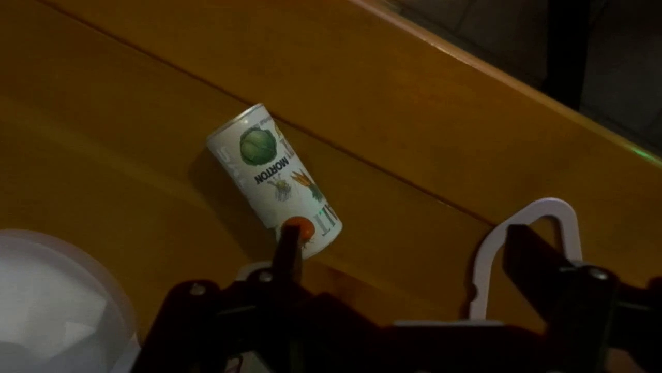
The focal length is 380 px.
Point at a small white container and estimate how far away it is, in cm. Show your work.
Position in the image: (249, 145)
Endpoints: (231, 120), (321, 249)
Span in the image = √((321 - 231)² + (249 - 120)²) = 157 px
True span ≈ 8.7 cm
Distance from the camera = focal length × true span / span in the image = 380 × 8.7 / 157 = 21.1 cm
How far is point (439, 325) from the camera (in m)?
0.097
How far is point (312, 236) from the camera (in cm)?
21.7
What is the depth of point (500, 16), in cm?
100.6
